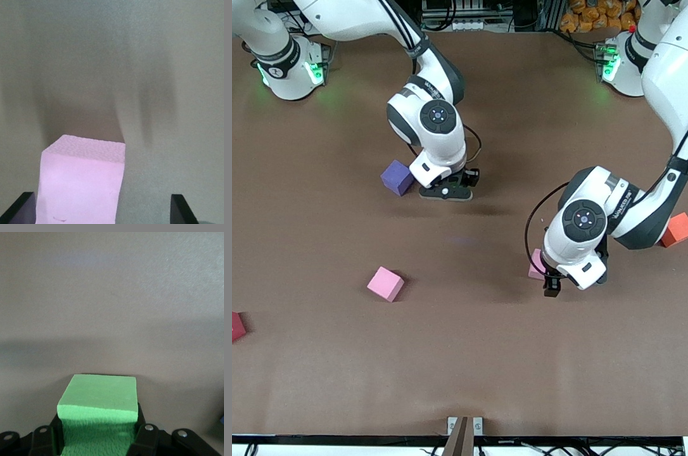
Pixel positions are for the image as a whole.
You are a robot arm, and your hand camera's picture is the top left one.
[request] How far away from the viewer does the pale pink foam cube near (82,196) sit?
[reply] 0.162 metres
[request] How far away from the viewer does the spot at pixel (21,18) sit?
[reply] 0.210 metres
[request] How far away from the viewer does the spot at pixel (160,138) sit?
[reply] 0.211 metres
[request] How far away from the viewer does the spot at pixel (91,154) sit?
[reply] 0.172 metres
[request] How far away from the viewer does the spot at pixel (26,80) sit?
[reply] 0.215 metres
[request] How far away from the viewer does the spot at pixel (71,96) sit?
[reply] 0.213 metres
